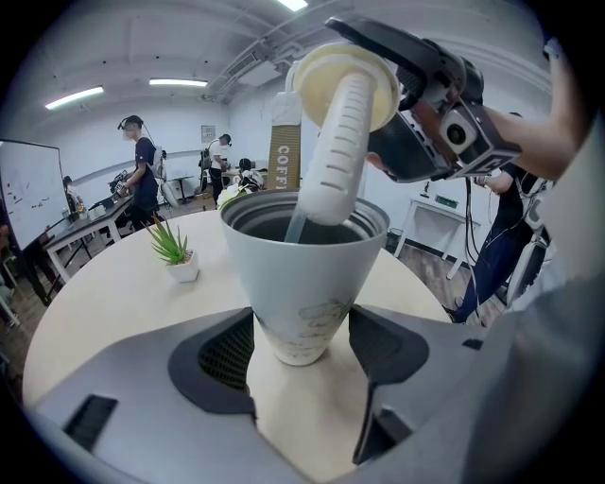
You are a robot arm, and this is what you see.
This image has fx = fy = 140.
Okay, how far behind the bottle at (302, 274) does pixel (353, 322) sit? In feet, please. About 0.1 ft.
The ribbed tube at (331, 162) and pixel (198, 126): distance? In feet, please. About 16.4 ft.
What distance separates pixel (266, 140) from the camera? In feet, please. It's roughly 9.1 ft from the lens.
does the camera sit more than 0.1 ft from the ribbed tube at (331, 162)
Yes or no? Yes
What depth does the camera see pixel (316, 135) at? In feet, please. Close to 7.0 ft.
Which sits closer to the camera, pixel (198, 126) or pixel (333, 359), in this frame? Pixel (333, 359) is nearer the lens.
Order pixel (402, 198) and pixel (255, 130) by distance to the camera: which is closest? Pixel (402, 198) sits closer.
